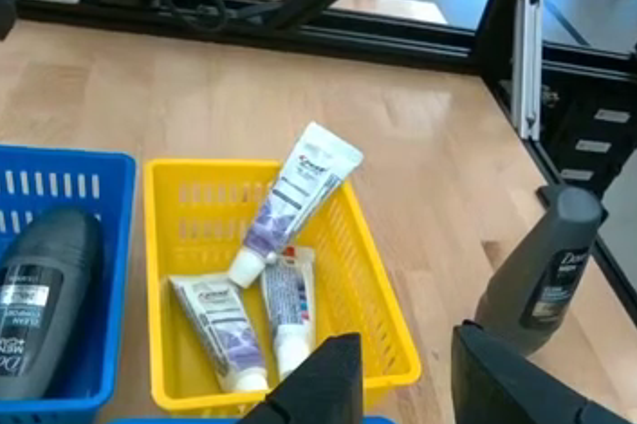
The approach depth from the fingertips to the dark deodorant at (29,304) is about 13.6 centimetres.
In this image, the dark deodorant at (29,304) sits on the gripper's left.
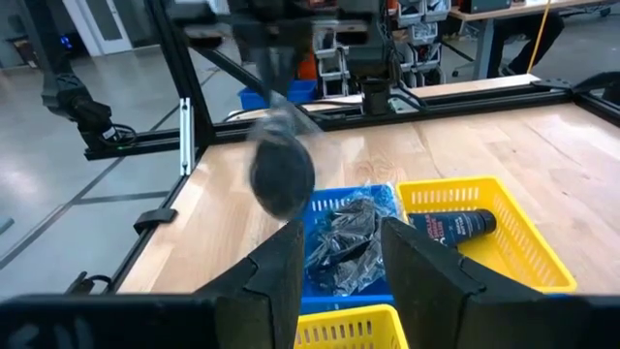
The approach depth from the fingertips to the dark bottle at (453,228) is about 18.9 centimetres.
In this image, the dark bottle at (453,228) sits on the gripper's right.
